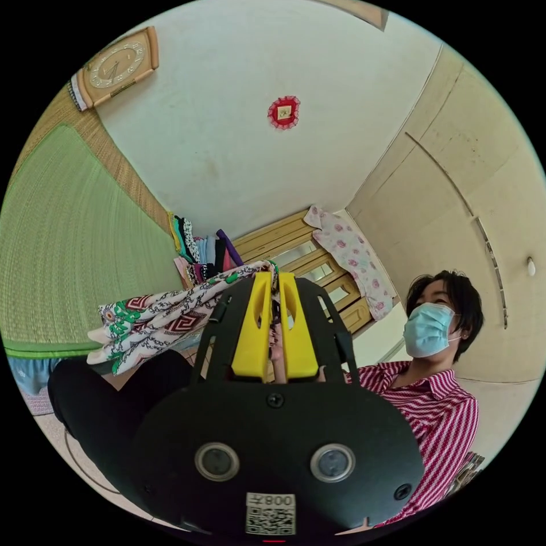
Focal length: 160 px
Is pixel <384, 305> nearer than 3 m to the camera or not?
Yep
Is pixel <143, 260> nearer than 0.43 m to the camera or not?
Nope
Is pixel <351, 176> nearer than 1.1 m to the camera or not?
Nope
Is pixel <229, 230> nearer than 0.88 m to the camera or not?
Nope
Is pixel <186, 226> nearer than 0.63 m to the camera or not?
Nope
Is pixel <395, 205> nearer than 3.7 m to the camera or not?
Yep
